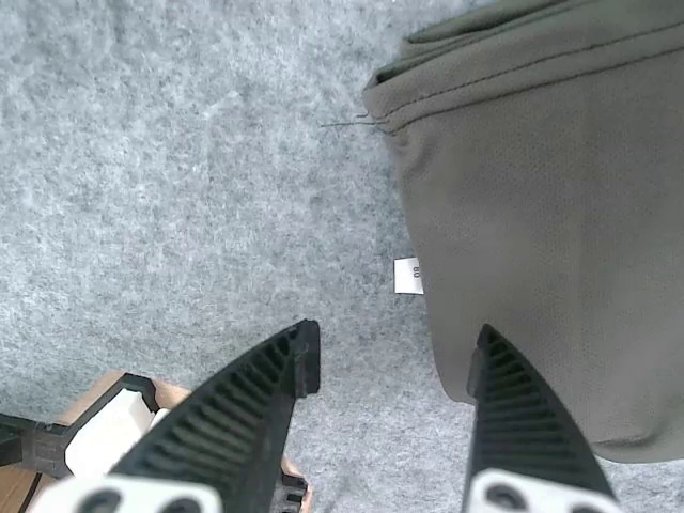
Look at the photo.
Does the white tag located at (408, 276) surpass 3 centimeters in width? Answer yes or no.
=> no
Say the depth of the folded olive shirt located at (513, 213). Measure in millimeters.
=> 170 millimeters
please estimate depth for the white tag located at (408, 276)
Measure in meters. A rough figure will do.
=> 0.19 meters
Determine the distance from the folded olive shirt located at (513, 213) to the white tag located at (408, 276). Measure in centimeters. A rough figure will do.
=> 5 centimeters
